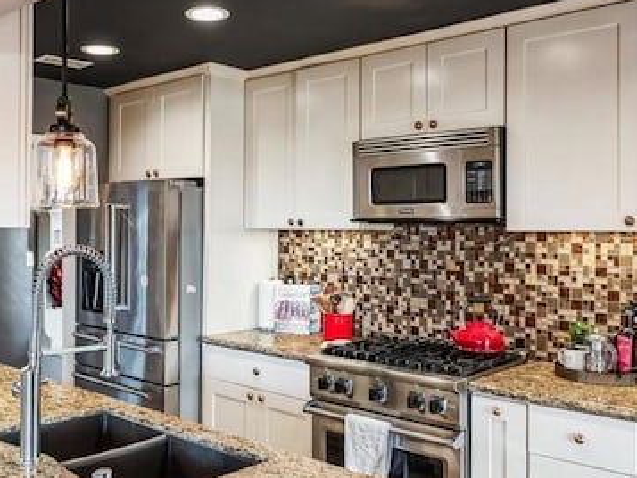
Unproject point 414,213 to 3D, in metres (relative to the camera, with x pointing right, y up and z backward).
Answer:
(0.42, 0.11, -3.22)

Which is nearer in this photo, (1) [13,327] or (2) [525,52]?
(2) [525,52]

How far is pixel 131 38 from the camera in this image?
316 centimetres

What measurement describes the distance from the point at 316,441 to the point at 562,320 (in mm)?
1193

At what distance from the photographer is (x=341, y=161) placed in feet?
11.7

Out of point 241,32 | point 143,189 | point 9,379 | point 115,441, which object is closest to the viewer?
point 115,441

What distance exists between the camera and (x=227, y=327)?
153 inches

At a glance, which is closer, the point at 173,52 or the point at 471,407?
the point at 471,407

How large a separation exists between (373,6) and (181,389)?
212 cm

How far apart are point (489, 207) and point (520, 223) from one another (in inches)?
5.3

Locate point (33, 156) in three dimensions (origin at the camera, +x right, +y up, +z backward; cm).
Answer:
(-85, 25, -202)

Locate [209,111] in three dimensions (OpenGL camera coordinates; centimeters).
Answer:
(-59, 68, -376)

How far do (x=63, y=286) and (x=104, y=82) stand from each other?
4.10 feet

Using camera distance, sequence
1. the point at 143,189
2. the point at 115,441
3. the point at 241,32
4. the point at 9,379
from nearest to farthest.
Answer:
the point at 115,441 → the point at 9,379 → the point at 241,32 → the point at 143,189

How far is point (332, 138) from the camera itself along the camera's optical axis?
11.8ft

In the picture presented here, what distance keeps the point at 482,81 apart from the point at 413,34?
40cm

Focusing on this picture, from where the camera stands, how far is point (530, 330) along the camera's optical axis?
3.27 metres

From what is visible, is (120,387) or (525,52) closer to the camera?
(525,52)

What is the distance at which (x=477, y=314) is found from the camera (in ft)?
11.2

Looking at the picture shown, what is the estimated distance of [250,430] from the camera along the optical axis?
3.52 meters

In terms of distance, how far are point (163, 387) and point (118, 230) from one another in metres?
0.91

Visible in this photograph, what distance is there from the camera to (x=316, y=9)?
283cm

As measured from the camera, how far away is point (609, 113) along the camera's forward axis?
9.16ft
